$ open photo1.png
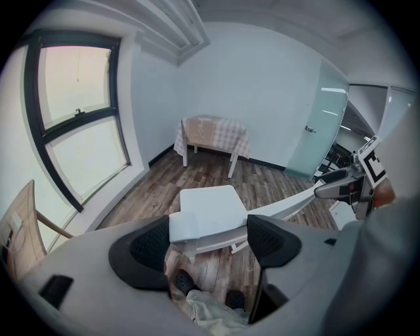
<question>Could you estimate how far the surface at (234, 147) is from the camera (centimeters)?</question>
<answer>The camera is 119.6 centimeters from the surface at (234, 147).</answer>
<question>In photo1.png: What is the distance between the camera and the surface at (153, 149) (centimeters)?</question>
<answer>I'd say 138.9 centimeters.</answer>
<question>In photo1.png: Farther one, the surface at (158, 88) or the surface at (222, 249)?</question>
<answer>That's the surface at (158, 88).</answer>
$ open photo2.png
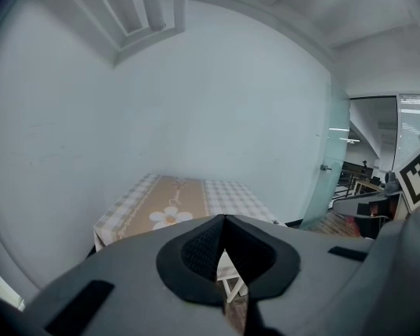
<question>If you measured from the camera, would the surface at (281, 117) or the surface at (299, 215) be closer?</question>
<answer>the surface at (281, 117)</answer>
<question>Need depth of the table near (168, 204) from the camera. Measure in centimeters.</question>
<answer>About 56.0 centimeters.</answer>
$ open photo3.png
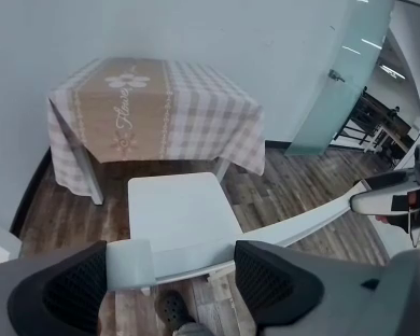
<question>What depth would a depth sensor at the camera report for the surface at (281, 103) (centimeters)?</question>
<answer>Looks like 152.3 centimeters.</answer>
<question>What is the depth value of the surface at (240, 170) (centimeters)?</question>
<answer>Estimated at 150.8 centimeters.</answer>
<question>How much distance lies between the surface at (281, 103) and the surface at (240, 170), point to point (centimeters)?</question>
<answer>Just about 76.8 centimeters.</answer>
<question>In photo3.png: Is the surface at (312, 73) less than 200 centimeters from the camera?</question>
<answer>yes</answer>
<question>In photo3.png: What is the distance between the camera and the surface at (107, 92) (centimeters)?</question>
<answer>The depth is 42.1 centimeters.</answer>
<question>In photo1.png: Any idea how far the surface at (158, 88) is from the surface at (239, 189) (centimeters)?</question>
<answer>approx 181.0 centimeters</answer>
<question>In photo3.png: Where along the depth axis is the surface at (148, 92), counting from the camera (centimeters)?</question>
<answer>The camera is 47.2 centimeters from the surface at (148, 92).</answer>
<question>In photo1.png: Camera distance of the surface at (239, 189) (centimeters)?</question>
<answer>Depth: 132.2 centimeters.</answer>
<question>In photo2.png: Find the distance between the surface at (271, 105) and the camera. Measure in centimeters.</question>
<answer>94.7 centimeters from the camera.</answer>
